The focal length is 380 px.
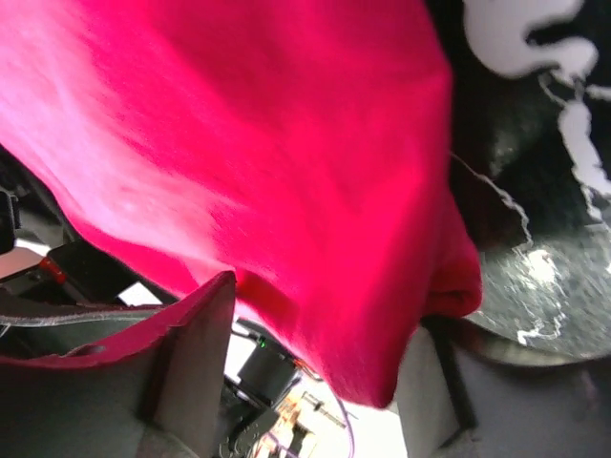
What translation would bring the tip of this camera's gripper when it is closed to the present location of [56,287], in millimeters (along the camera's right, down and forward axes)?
(-161, 16, 90)

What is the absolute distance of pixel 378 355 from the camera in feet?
0.313

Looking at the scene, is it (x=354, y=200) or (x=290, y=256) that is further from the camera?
(x=290, y=256)

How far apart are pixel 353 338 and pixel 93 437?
61mm

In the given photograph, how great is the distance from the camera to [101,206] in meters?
0.140

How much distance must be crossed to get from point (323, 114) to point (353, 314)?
0.165 ft

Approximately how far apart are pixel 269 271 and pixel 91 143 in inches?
2.57

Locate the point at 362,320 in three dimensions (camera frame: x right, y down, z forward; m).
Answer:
(0.013, 0.022, 0.093)

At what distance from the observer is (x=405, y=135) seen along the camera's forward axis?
69 mm

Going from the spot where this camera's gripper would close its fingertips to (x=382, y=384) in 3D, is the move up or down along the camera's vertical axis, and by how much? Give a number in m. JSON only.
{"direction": "down", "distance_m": 0.021}

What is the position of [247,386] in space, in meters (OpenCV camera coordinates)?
(-0.074, 0.185, 0.448)

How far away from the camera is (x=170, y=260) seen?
17.4 cm

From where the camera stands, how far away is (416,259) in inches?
3.22

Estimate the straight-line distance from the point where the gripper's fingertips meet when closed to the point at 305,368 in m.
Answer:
0.358

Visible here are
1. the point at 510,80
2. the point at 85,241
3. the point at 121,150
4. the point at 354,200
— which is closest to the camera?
the point at 510,80

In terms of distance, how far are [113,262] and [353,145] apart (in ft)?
0.850

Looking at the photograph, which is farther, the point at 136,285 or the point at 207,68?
the point at 136,285

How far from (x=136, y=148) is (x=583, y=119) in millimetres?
100

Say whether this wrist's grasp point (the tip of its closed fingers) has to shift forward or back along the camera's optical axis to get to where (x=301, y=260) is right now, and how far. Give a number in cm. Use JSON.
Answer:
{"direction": "back", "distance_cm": 4.2}

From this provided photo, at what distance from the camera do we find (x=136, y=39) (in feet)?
0.239

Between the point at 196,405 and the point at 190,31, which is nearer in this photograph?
the point at 190,31

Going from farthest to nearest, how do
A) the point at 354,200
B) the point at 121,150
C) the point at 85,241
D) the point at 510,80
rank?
the point at 85,241 > the point at 121,150 > the point at 354,200 > the point at 510,80

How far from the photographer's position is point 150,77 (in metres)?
0.080

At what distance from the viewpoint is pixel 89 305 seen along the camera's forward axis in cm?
24.2

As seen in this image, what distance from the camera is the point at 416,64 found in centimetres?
6.1

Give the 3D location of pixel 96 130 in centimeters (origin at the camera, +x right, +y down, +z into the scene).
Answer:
(-5.8, -2.8, 10.1)

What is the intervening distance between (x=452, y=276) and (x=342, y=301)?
2.9cm
